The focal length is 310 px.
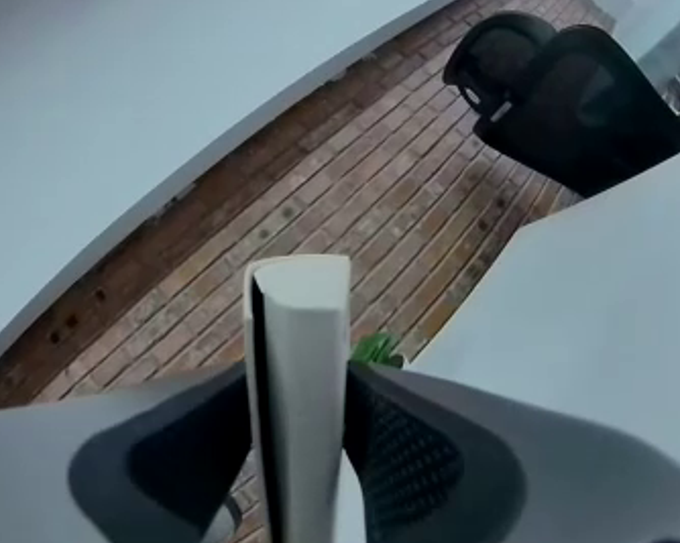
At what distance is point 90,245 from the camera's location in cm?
59.5

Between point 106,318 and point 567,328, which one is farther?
point 106,318

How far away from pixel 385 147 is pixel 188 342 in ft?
2.55

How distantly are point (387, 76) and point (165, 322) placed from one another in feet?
3.38

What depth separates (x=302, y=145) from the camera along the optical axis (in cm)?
83.6

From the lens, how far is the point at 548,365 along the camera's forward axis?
348 mm

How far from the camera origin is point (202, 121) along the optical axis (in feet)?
2.17

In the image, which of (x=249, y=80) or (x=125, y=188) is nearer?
(x=125, y=188)

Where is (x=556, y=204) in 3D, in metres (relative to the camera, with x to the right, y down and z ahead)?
(0.742, -0.200, 0.938)

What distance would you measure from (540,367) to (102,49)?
1297 millimetres

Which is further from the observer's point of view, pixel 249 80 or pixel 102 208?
pixel 249 80

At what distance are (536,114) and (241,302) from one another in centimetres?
82.1

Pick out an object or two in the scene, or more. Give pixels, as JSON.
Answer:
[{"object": "case", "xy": [300, 328]}]

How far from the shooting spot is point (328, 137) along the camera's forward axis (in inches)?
33.53

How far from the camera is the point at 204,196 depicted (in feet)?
2.54

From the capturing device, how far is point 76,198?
1.922ft

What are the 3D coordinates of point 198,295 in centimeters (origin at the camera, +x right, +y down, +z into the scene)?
(-35.9, 7.1, 74.4)

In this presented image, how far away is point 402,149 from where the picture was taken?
88.0cm
